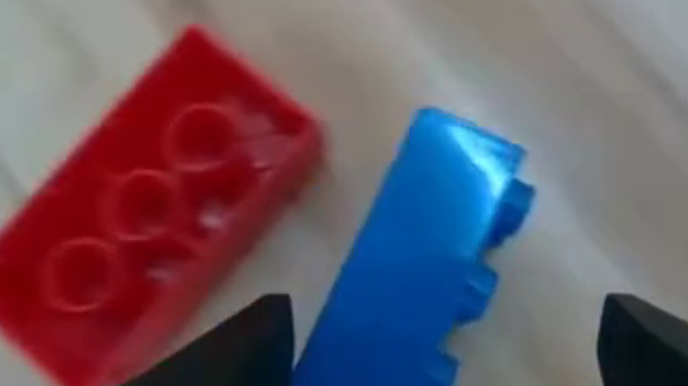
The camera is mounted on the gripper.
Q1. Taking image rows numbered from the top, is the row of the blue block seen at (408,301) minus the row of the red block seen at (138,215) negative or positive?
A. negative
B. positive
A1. B. positive

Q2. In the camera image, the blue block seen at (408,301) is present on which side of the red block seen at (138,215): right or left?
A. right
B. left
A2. A. right

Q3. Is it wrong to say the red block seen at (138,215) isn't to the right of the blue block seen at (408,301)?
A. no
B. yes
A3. A. no

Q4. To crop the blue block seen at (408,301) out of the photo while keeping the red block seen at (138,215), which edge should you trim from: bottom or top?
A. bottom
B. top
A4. A. bottom

